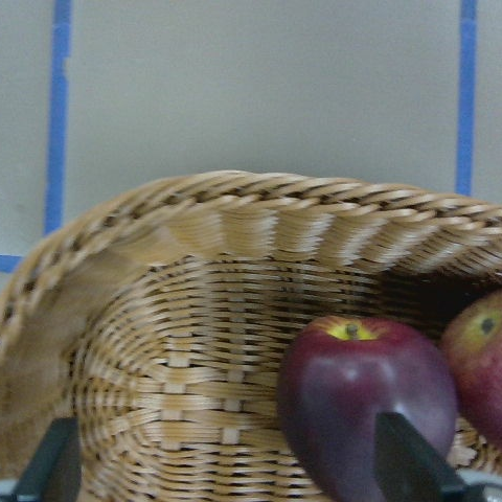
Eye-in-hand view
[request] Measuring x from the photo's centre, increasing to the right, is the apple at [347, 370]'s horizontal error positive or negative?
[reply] Positive.
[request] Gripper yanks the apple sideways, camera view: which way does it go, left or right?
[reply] Left.
